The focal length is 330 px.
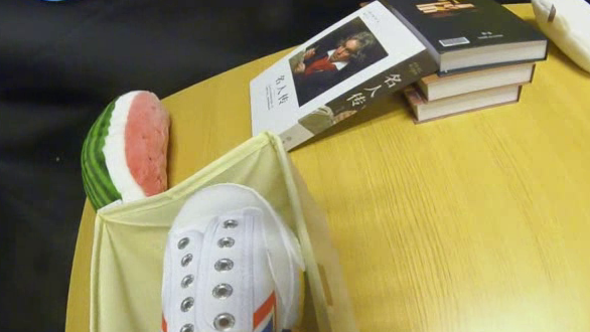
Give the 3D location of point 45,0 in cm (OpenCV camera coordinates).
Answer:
(-52.8, -45.4, 48.1)

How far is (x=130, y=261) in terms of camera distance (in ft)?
0.900

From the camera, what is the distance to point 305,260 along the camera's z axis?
0.181 meters

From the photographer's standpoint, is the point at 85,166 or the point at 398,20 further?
the point at 85,166

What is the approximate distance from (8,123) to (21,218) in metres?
0.356

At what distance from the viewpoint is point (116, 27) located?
605 millimetres

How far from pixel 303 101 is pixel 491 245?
1.012 feet

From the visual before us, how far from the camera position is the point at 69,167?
867mm

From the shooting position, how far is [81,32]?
581mm

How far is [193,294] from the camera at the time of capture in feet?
0.453

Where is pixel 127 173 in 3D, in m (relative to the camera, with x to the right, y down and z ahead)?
(-0.247, 0.007, 0.446)

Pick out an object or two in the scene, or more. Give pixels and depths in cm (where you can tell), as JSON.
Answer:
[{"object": "wooden worktop", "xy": [500, 231], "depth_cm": 31.2}, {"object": "watermelon-slice toy", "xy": [126, 150], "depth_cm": 45.5}, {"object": "white pouch", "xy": [579, 34]}, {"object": "white shoe", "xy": [228, 273]}, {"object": "open cream storage box", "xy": [128, 273]}]

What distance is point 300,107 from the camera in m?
0.432

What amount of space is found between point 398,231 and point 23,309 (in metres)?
1.008

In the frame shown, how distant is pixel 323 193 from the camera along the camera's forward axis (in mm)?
424

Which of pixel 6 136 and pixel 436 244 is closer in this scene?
pixel 436 244

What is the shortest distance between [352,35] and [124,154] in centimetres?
38.8

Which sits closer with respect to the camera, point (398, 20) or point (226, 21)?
point (398, 20)
